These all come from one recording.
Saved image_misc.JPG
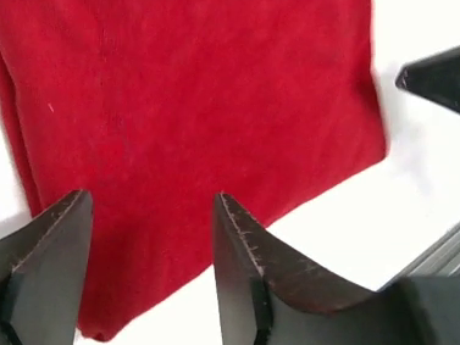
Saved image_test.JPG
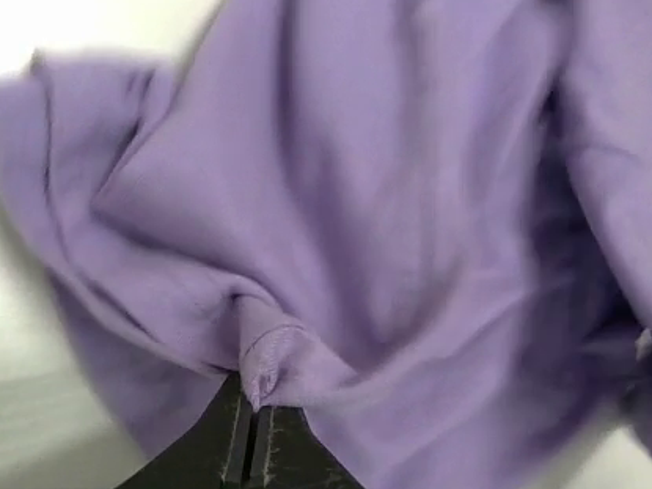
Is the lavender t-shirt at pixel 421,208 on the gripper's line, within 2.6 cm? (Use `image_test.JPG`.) No
